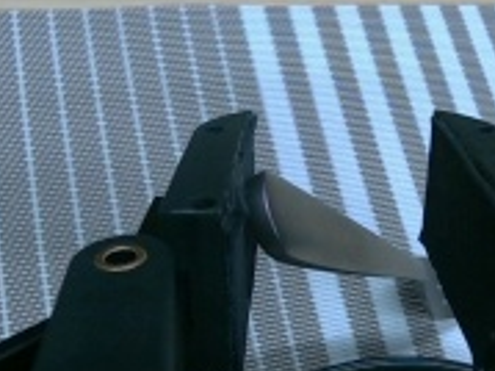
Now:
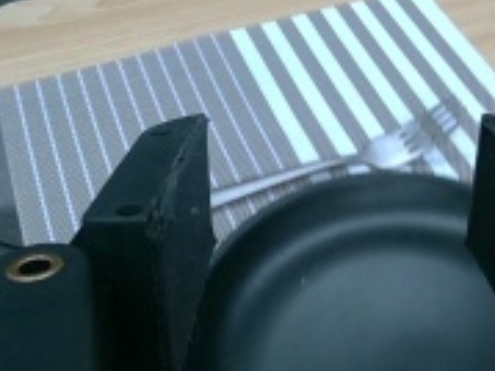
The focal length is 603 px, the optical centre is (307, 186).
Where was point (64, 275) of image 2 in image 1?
on the gripper
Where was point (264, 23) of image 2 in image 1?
[293, 6]
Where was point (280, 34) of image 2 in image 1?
[314, 32]
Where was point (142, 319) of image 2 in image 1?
on the gripper
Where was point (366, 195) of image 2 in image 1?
out of view
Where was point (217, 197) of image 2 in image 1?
hidden
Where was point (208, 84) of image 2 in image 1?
[190, 96]
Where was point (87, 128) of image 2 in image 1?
out of view
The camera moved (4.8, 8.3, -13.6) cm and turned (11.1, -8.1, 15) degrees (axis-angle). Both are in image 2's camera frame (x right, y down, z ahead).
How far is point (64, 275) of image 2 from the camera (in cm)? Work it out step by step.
Match in image 1: it moves with the camera, so can't triangulate
Depth by eye ~ 7.0 cm
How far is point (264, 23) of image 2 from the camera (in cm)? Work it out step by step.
Match in image 1: (293, 6)
Lens distortion: small
With the camera's turn undone = (293, 6) rotated by (-11.1, 8.1, -15) degrees = (347, 125)
Shift in y = 125 - 23 = 102 px
Pixels from centre = 125 - 186 = -61 px
Depth = (focal length * move down - pixels from centre * move ahead) / shift = (603 * 8.3 - (-61) * (-13.6)) / 102 = (5004.9 - 829.6) / 102 = 4175.3 / 102 = 40.9 cm
